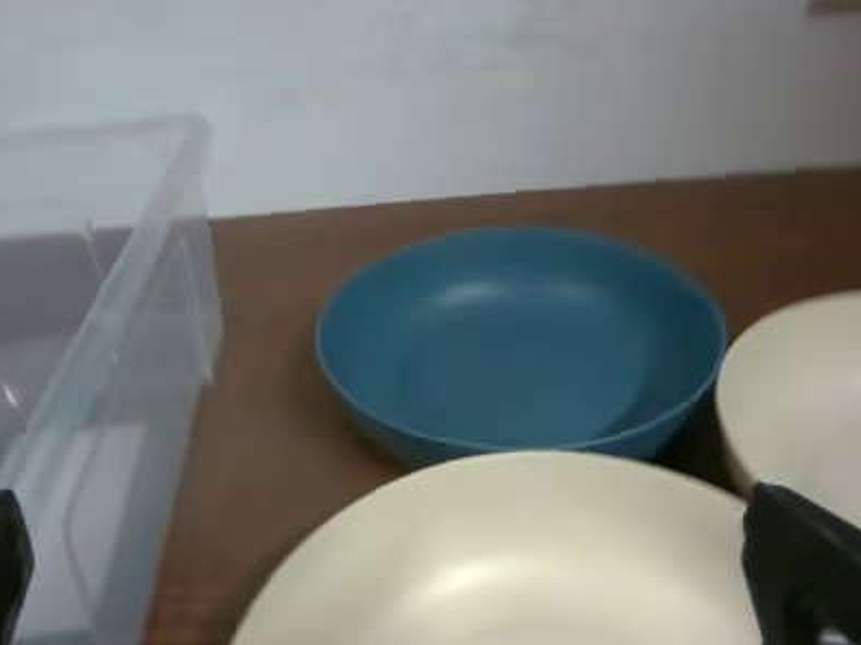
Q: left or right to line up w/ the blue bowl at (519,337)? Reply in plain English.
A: The blue bowl at (519,337) is positioned to the gripper's right.
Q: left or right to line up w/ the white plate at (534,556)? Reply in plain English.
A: The white plate at (534,556) is positioned to the gripper's right.
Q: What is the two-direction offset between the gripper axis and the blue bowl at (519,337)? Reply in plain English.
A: The sideways and vertical offset from the gripper's axis to the blue bowl at (519,337) is 87 millimetres to the right and 142 millimetres down.
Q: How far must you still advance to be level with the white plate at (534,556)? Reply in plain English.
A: The along-axis distance from the fingertips to the white plate at (534,556) works out to 135 millimetres.
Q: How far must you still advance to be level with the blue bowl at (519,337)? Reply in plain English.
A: The remaining forward travel before the fingers are even with the blue bowl at (519,337) is 296 millimetres.
